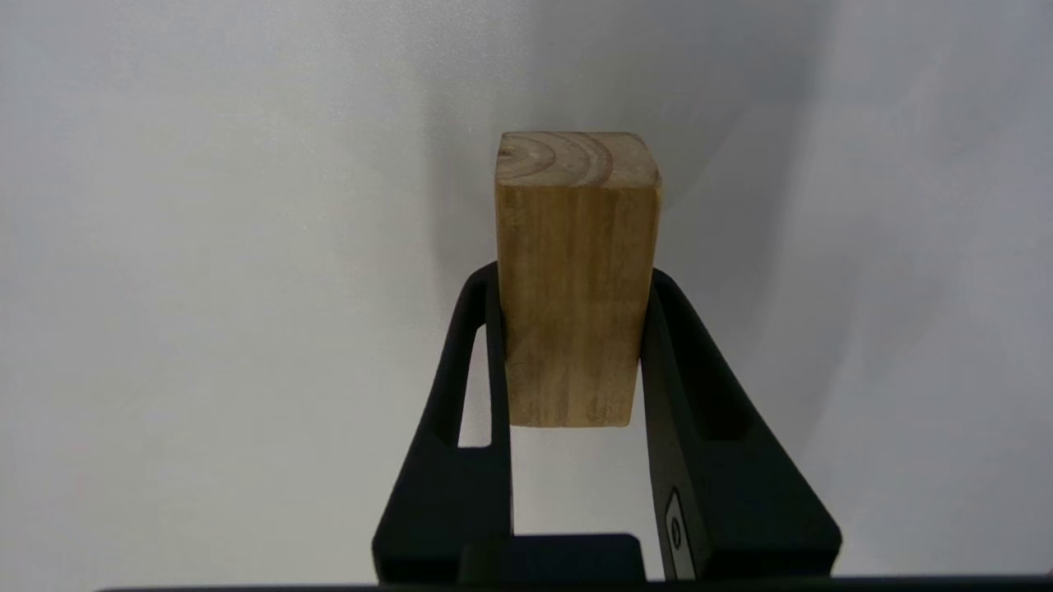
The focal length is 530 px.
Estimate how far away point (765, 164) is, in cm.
12.5
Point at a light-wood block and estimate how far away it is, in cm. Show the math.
Location: (573, 280)
Opposite edges: (498, 279), (651, 279)
Size in the image = 651 - 498 = 153 px
True size ≈ 2.9 cm
Distance = focal length · true size / size in the image = 530 · 2.9 / 153 = 10.0 cm
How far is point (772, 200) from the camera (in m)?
0.129
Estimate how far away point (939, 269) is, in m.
0.136
